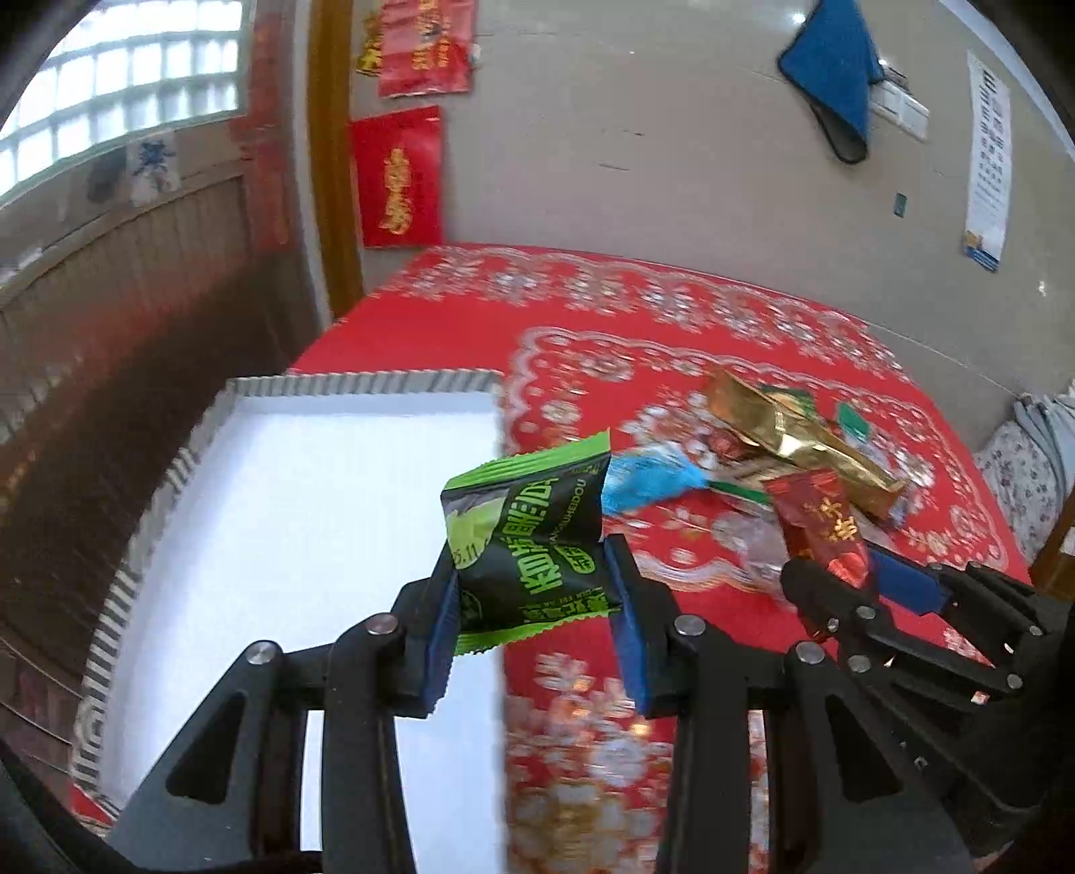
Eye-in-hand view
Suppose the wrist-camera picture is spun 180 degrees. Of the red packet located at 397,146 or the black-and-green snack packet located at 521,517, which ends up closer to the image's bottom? the red packet
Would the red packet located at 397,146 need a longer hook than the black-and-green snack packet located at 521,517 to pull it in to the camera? yes
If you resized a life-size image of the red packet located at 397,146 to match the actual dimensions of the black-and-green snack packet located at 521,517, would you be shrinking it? yes
